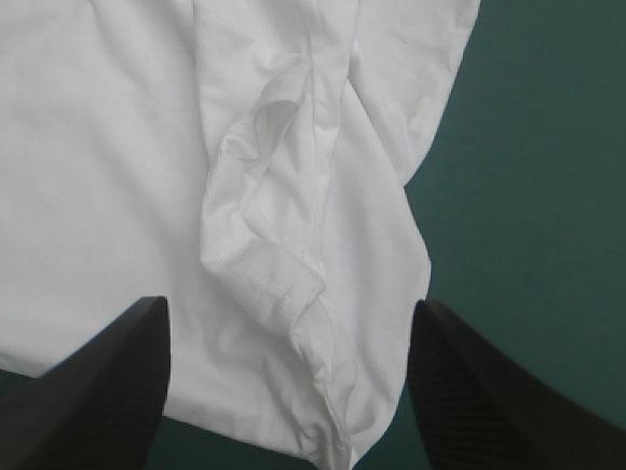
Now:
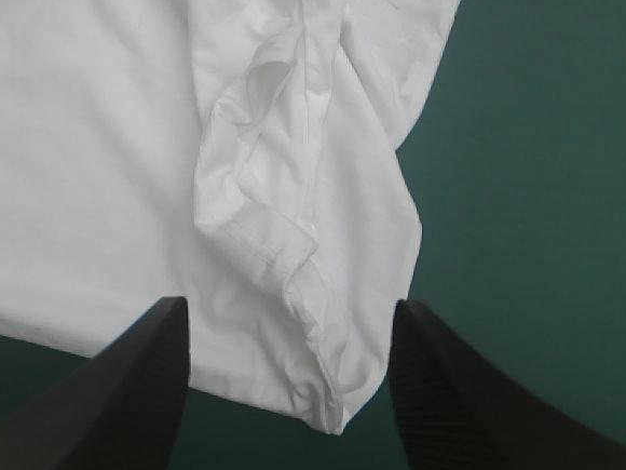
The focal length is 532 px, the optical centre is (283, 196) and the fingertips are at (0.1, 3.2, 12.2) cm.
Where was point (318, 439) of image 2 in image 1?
out of view
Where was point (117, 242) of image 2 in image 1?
[121, 277]
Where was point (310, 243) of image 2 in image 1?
[318, 283]
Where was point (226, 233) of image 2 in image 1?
[232, 272]
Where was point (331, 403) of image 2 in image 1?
[339, 446]
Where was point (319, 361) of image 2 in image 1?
[326, 403]
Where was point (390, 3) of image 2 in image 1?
[398, 38]
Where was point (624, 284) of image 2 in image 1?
out of view
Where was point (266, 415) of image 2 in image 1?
[272, 456]
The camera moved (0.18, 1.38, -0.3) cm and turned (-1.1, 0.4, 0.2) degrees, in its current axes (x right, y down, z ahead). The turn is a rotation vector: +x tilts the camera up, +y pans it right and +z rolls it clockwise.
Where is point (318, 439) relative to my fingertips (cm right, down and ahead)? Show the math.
Match in image 1: out of view, so can't triangulate
Depth: about 29.1 cm
Right of the camera = (x - centre x) * depth / focal length = (318 - 283) * 29.1 / 532 = 1.9 cm
Down from the camera = (y - centre y) * depth / focal length = (439 - 196) * 29.1 / 532 = 13.3 cm
Offset = (right, down, depth) - fingertips = (1.9, 13.3, 29.1) - (0.1, 3.2, 12.2) = (1.8, 10.1, 16.9) cm
Between the fingers? no
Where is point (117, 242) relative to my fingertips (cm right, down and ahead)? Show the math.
Match in image 1: (121, 277)
Lens distortion: small
With the camera's turn undone = (121, 277) rotated by (1.1, -0.4, -0.2) degrees = (118, 267)
Shift in y = 267 - 242 = 25 px
Pixels from centre = 267 - 196 = 71 px
Depth = (focal length * move down - pixels from centre * move ahead) / shift = (532 * 1.38 - 71 * (-0.3)) / 25 = (734.16 - (-21.3)) / 25 = 755.46 / 25 = 30.2 cm
Right of the camera = (x - centre x) * depth / focal length = (117 - 283) * 30.2 / 532 = -9.4 cm
Down from the camera = (y - centre y) * depth / focal length = (242 - 196) * 30.2 / 532 = 2.6 cm
Offset = (right, down, depth) - fingertips = (-9.4, 2.6, 30.2) - (0.1, 3.2, 12.2) = (-9.5, -0.6, 18.0) cm
Between the fingers? no
